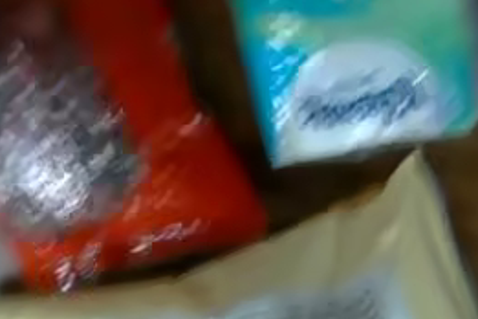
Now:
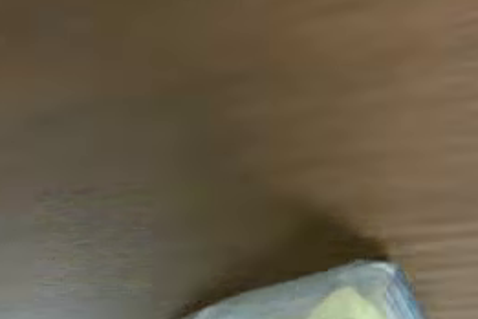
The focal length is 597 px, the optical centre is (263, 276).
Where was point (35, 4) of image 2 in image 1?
out of view
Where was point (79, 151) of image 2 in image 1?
out of view
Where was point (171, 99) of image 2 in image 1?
out of view
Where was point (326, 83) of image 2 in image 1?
out of view
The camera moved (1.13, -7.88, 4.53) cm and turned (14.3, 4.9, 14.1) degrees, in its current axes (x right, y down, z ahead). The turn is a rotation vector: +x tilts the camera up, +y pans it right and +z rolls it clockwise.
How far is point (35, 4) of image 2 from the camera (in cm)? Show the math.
Match in image 1: out of view, so can't triangulate
Estimated depth: about 10.0 cm
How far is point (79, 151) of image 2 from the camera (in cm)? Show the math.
Match in image 1: out of view, so can't triangulate
Estimated depth: about 10.7 cm
